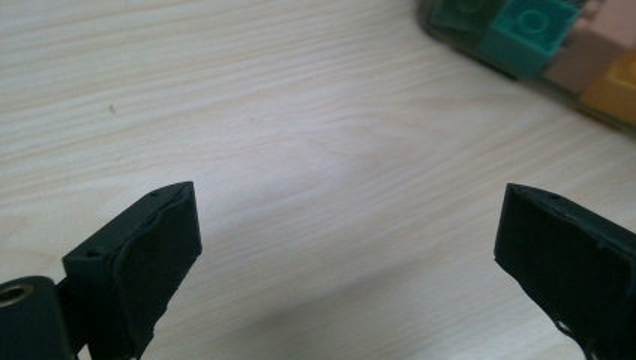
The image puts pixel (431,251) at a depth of 5.5in.
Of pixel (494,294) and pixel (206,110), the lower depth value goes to pixel (494,294).
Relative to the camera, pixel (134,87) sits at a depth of 6.6in.
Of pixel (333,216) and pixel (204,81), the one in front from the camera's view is pixel (333,216).
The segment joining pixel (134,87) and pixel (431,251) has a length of 6.6in.
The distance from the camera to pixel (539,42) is 6.3in.
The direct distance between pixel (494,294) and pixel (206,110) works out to 6.2in.
